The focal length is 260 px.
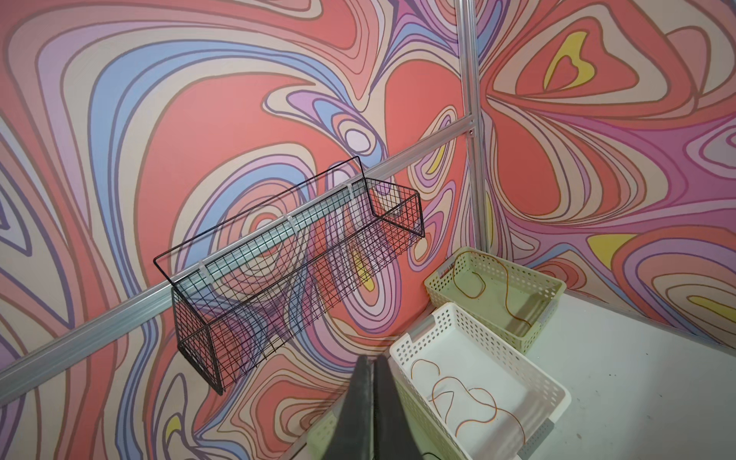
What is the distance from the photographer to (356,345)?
0.678 metres

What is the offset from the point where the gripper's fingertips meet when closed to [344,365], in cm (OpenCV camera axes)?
(-6.5, 28.7, 57.1)

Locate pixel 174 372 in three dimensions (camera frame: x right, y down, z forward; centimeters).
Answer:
(-33.5, 23.6, 44.0)

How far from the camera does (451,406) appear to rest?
0.557m

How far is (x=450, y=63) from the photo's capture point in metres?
0.665

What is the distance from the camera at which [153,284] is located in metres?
0.398

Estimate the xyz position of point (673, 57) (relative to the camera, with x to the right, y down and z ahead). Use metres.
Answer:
(0.505, -0.262, 0.427)

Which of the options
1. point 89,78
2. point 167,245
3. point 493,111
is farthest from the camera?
point 493,111

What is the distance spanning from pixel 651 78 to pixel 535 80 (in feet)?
0.637

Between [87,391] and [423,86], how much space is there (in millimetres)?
813

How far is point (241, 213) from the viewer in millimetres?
460

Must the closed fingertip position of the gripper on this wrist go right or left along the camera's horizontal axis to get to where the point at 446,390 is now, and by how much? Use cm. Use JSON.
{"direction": "right", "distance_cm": 17.4}

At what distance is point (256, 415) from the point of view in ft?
1.782

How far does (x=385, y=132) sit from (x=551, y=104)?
1.259ft

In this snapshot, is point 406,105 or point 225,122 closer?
point 225,122

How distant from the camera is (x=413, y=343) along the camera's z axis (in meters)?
0.650

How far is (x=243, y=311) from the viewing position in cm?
49.2

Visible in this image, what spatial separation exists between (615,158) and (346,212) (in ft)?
1.916

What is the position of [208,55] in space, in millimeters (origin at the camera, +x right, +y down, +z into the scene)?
(-243, -239, 385)

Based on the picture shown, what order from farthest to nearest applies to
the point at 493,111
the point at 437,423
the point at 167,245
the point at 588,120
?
the point at 493,111
the point at 588,120
the point at 437,423
the point at 167,245

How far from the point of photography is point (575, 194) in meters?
0.634

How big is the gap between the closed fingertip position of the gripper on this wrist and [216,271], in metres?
0.390

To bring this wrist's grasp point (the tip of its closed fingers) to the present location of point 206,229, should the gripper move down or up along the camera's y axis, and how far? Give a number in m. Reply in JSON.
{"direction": "up", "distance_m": 0.044}

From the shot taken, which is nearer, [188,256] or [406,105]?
[188,256]

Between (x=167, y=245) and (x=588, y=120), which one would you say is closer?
(x=167, y=245)

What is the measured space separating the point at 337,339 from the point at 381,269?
0.643ft

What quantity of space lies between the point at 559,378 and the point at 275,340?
0.607m
